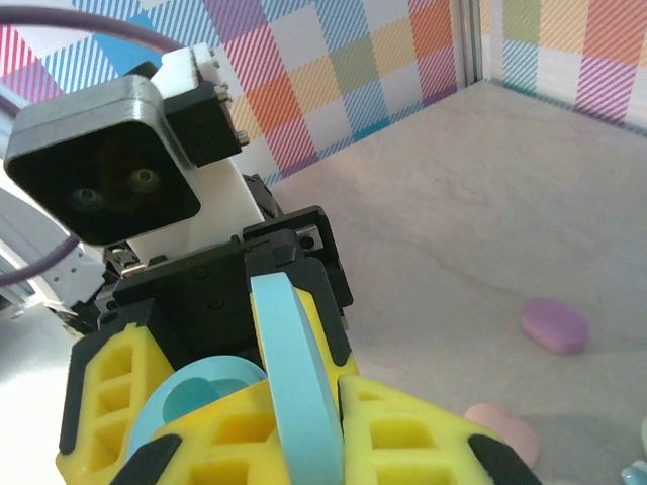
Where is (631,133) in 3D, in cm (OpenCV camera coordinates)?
(44.9, -15.8, 56.5)

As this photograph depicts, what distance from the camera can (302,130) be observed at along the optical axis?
804 millimetres

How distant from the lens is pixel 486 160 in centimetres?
62.5

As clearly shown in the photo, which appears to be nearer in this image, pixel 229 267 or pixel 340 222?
pixel 229 267

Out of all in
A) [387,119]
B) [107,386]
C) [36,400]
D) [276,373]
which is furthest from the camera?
[387,119]

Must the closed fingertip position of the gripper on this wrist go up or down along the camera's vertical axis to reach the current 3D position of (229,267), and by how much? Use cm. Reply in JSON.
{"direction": "up", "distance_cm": 2.7}

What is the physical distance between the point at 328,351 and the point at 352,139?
2.594 feet

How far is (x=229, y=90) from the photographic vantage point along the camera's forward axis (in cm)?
71.0

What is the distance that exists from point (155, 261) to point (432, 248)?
431 millimetres

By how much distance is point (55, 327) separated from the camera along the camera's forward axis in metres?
0.675

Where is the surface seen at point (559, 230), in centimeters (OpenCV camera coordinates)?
(29.5, -1.6, 48.3)

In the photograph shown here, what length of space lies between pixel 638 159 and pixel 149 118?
2.095ft

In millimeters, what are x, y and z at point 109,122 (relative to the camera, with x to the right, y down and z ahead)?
(-53, -31, 100)

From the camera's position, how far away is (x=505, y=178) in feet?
1.901

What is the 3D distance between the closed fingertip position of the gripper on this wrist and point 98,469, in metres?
0.064

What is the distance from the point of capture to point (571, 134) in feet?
1.983

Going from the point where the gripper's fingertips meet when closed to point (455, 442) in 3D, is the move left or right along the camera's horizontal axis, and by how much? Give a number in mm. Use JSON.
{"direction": "right", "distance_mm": 20}

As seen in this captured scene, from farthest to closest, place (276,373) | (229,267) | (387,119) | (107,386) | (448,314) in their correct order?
(387,119) > (448,314) > (229,267) > (107,386) > (276,373)

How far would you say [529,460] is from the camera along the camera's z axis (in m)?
0.309

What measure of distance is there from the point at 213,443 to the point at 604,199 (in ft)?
1.903

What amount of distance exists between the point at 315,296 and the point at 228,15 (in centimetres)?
67.1

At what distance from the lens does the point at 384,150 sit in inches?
29.11

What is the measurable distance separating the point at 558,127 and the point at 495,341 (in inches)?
16.11

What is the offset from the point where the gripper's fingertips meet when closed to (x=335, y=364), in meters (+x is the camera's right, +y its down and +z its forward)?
(0.003, -0.002, 0.015)

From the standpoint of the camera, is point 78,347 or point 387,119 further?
point 387,119

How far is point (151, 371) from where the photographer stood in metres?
0.119
